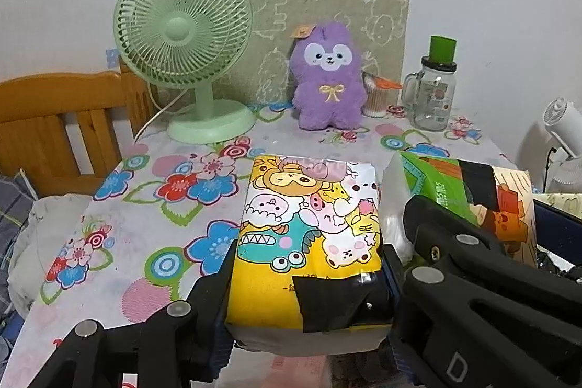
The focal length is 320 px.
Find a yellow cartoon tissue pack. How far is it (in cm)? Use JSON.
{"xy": [308, 289], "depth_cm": 9.0}
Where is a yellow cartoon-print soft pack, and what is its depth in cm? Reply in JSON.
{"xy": [308, 221], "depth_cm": 11.0}
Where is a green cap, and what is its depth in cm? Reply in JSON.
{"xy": [442, 46], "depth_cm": 54.5}
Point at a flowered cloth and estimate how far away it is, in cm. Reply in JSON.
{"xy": [160, 224], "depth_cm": 37.1}
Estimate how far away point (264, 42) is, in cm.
64.9
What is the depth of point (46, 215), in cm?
48.5
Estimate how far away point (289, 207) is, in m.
0.113
